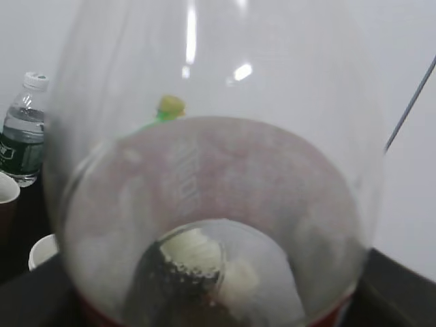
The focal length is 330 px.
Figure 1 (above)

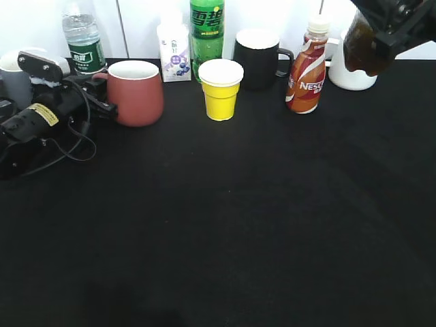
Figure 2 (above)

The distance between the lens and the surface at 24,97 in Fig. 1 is 466 mm.
